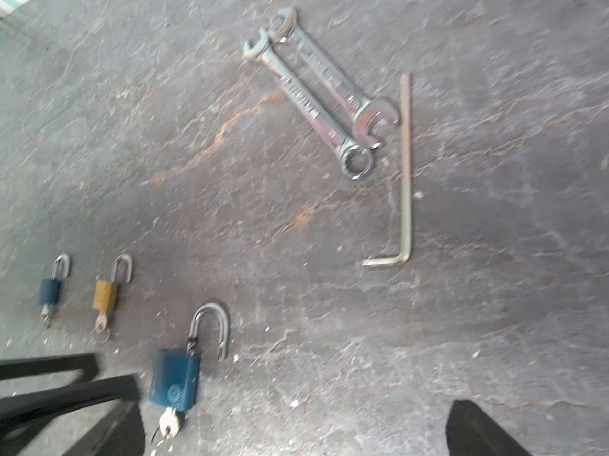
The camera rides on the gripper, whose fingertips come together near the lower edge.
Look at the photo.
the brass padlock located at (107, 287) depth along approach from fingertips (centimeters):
20.3
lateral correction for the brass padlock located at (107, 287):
left
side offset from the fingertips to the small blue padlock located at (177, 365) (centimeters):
left: 8.5
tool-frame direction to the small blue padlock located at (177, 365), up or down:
down
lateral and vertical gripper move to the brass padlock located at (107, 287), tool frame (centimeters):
left: 16.9, then down: 10.3
